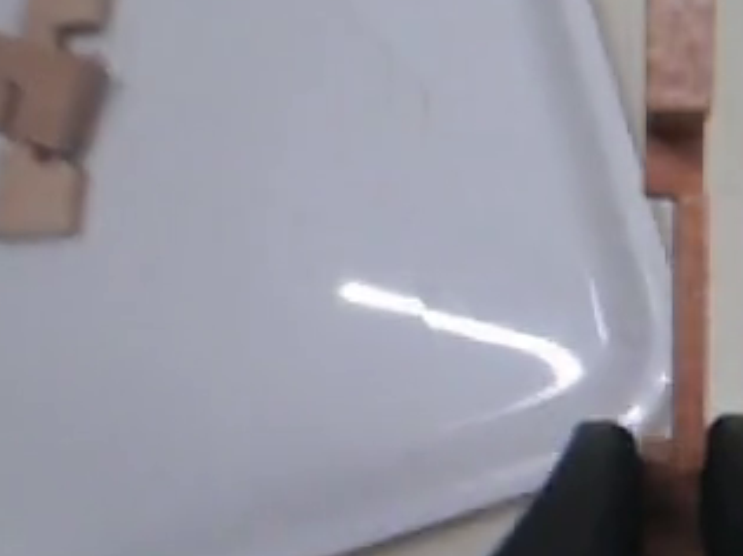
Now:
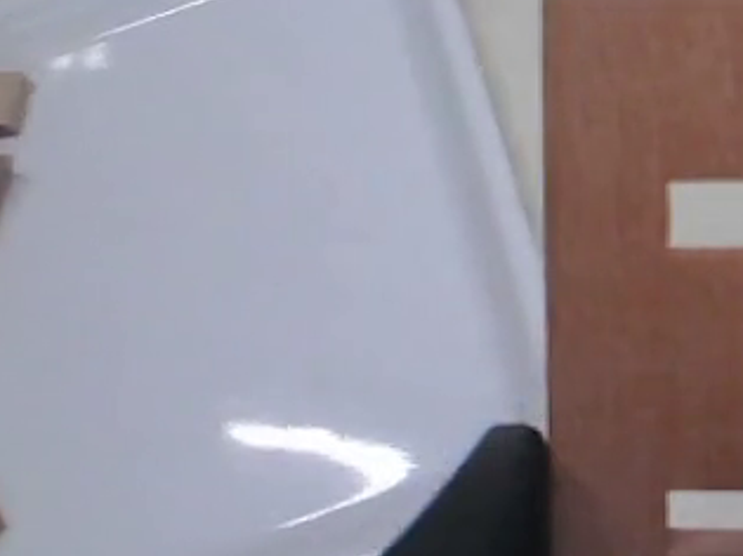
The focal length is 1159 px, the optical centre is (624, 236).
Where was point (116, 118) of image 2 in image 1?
[206, 11]
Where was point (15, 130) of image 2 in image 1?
[104, 26]
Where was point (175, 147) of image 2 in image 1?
[269, 41]
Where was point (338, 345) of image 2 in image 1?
[450, 256]
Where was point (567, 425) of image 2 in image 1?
moved
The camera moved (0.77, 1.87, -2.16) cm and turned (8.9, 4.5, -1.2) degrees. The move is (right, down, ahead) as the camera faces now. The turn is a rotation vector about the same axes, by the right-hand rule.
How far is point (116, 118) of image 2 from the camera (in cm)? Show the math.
Match in image 1: (206, 11)
Lens distortion: small
With the camera's turn undone = (206, 11) rotated by (-8.9, -4.5, 1.2) degrees = (112, 180)
Shift in y = 180 - 118 = 62 px
Pixels from centre = 180 - 236 = -56 px
Depth = (focal length * move down - pixels from centre * move ahead) / shift = (1159 * 1.87 - (-56) * (-2.16)) / 62 = (2167.33 - 120.96) / 62 = 2046.37 / 62 = 33.0 cm
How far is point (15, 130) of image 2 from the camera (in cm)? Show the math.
Match in image 1: (104, 26)
Lens distortion: small
With the camera's turn undone = (104, 26) rotated by (-8.9, -4.5, 1.2) degrees = (3, 192)
Shift in y = 192 - 130 = 62 px
Pixels from centre = 192 - 236 = -44 px
Depth = (focal length * move down - pixels from centre * move ahead) / shift = (1159 * 1.87 - (-44) * (-2.16)) / 62 = (2167.33 - 95.04) / 62 = 2072.29 / 62 = 33.4 cm
